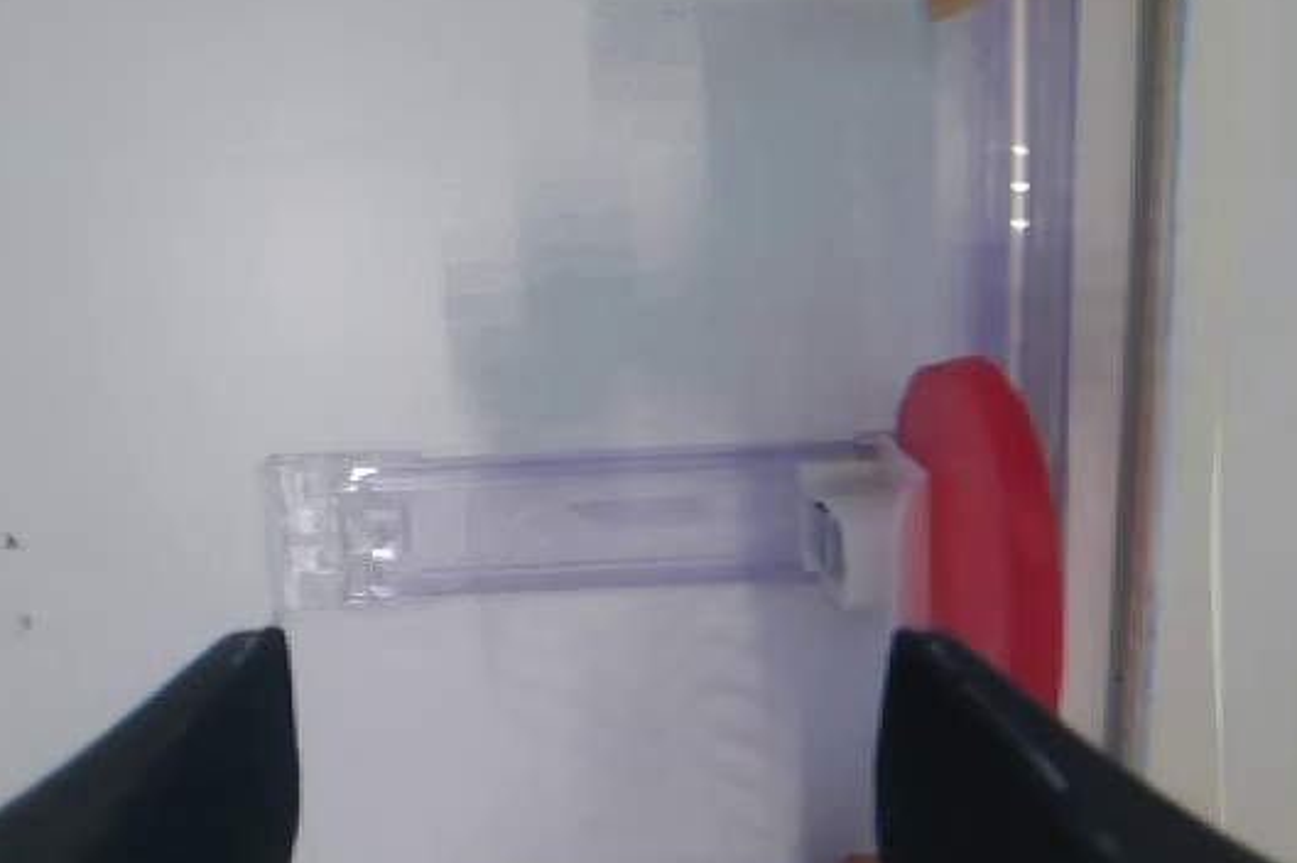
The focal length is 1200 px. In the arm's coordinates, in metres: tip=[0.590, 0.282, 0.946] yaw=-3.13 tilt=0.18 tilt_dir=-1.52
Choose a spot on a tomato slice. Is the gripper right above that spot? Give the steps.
Tomato slice: at (986, 528)
Going straight down, the gripper lands at: (584, 388)
Offset right in the picture ≈ 0.072 m
Offset up in the picture ≈ -0.014 m
Picture right, in the arm's axes = (cos(yaw), sin(yaw)) = (cos(-3.13), sin(-3.13)) = (-1.000, -0.012)
Picture up, in the arm's axes = (-sin(yaw), cos(yaw)) = (0.012, -1.000)
Move = offset right * picture right + offset up * picture up = 0.072 * (-1.000, -0.012) + (-0.014) * (0.012, -1.000) = (-0.072, 0.013) m
Target = tip + move = (0.590, 0.282) + (-0.072, 0.013) = (0.518, 0.295) m
Distance to move = sqrt((-0.072)^2 + 0.013^2) = 0.073 m
Lined up (within 0.02 m)? 0.073 >= 0.02, so no
